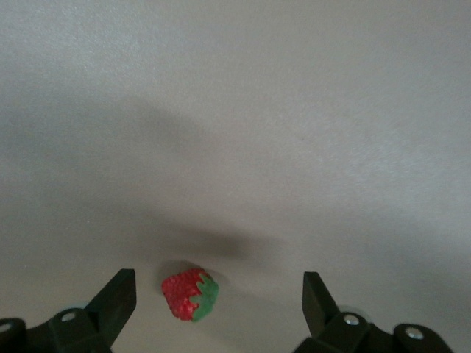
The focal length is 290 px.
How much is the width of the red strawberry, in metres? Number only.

0.032

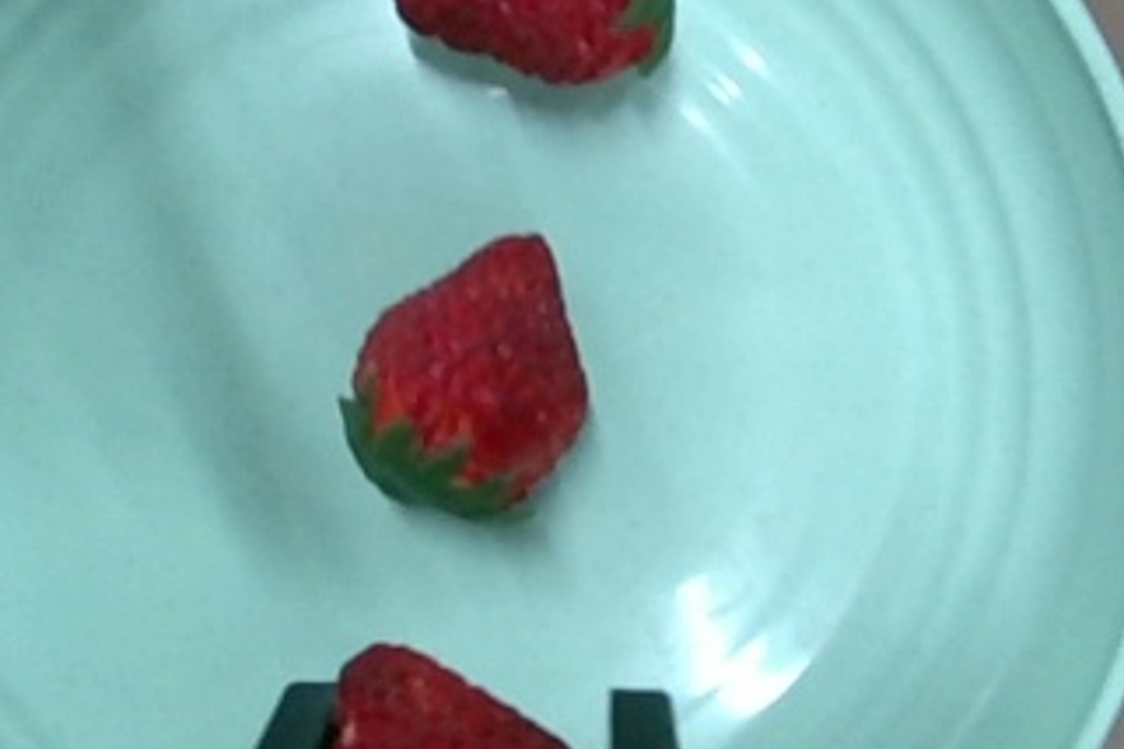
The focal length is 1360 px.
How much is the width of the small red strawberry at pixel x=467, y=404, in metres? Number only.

0.033

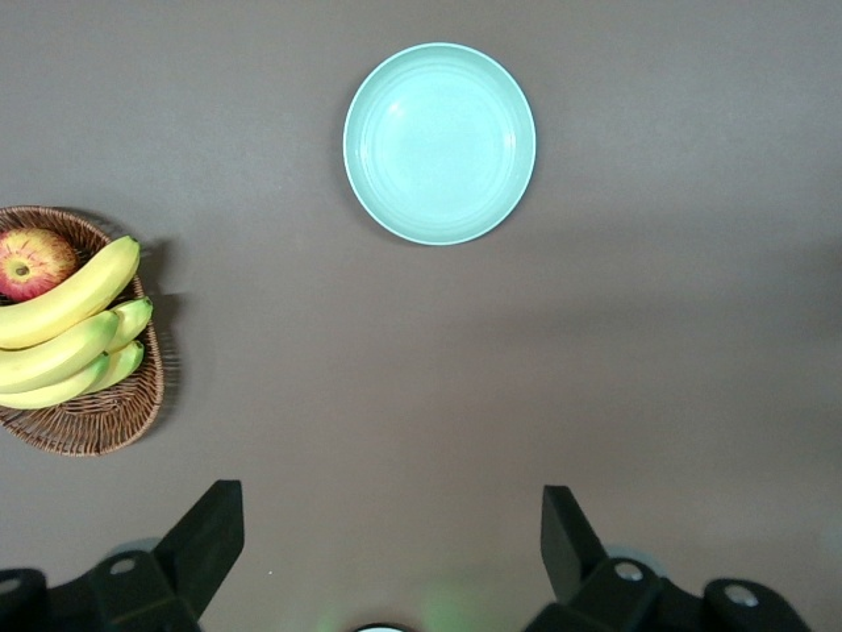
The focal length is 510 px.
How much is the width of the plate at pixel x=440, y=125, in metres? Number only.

0.197

